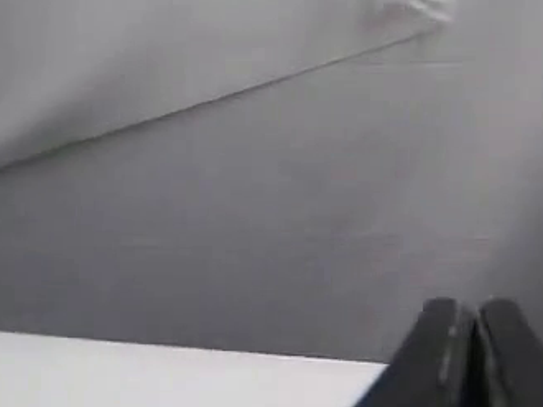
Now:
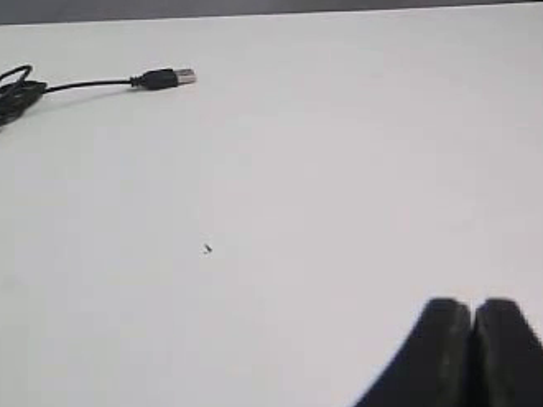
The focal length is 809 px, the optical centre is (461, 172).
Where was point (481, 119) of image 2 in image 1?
out of view
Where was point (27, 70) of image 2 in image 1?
out of view
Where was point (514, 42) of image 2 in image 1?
out of view
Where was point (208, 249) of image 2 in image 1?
out of view
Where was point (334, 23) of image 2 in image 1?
hidden
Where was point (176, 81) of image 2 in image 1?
out of view
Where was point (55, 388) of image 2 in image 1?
out of view
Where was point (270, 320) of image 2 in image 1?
out of view
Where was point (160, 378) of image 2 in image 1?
out of view
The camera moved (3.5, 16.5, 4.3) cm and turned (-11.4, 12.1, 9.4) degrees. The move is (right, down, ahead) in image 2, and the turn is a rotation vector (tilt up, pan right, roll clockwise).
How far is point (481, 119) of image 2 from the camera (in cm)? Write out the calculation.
In image 1: out of view, so can't triangulate
Estimated depth ≈ 52.9 cm
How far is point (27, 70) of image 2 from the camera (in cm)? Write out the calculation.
In image 1: out of view, so can't triangulate
Estimated depth ≈ 53.7 cm
